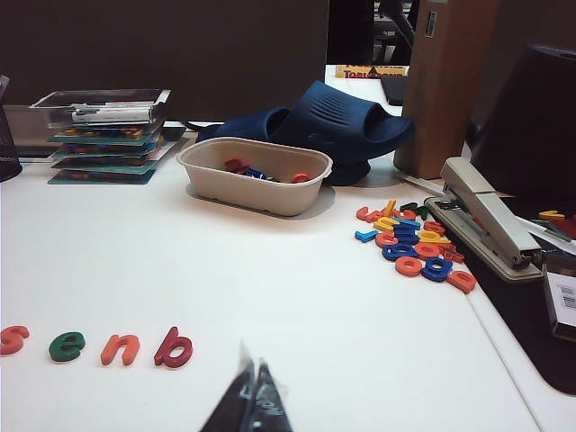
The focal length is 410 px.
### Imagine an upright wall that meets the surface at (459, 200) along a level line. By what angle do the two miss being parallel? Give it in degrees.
20°

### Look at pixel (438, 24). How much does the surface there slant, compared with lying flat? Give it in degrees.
89°

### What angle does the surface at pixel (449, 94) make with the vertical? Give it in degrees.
1°

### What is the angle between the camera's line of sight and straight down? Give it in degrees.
61°

